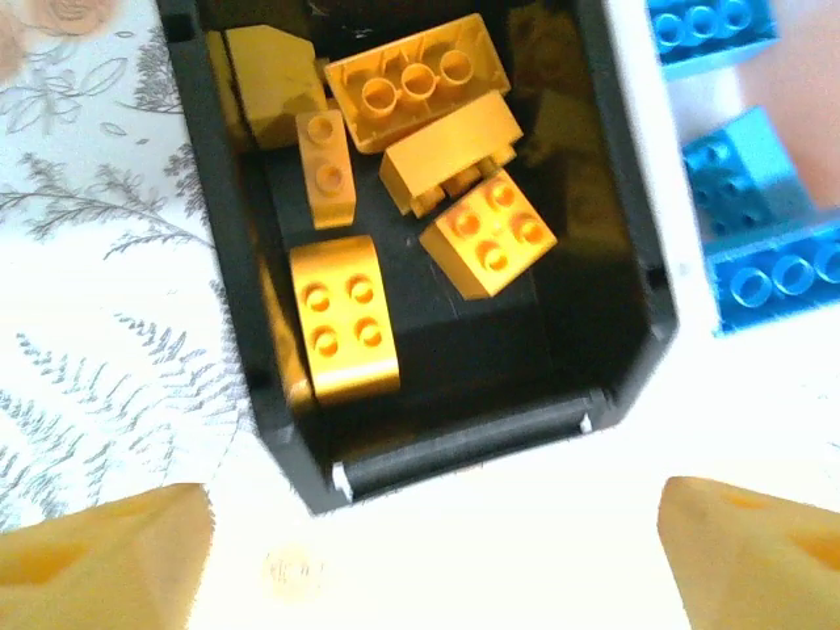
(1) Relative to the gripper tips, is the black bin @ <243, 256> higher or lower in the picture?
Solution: higher
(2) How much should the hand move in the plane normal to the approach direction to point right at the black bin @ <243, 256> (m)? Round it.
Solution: 0.05m to the left, then 0.03m up
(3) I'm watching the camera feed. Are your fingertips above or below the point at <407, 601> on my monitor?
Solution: above
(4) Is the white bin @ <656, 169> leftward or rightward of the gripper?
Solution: right
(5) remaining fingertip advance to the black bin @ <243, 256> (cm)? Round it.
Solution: about 5cm
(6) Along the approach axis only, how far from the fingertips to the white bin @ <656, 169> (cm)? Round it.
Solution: about 9cm
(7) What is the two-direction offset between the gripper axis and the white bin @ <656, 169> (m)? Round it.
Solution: 0.07m to the right, then 0.04m up
